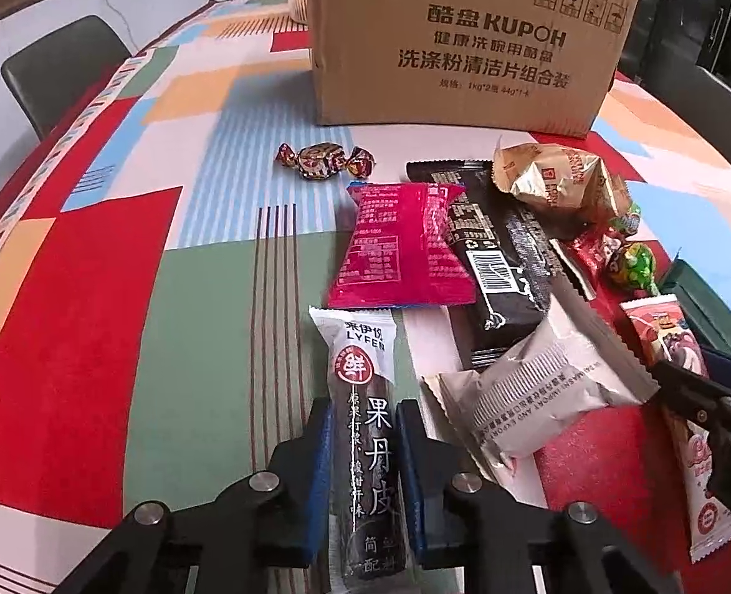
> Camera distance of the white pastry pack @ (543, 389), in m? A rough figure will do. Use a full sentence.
The camera is separated from the white pastry pack @ (543, 389) by 0.10 metres.
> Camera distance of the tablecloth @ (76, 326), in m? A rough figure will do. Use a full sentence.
The camera is separated from the tablecloth @ (76, 326) by 0.14 metres.
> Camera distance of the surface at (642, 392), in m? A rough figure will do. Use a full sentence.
The camera is separated from the surface at (642, 392) by 0.09 metres.
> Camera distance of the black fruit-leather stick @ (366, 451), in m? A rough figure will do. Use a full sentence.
The camera is separated from the black fruit-leather stick @ (366, 451) by 0.11 metres.
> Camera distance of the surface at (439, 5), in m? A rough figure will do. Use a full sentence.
The camera is separated from the surface at (439, 5) by 0.18 metres.
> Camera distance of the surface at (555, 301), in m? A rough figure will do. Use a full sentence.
The camera is separated from the surface at (555, 301) by 0.11 metres.
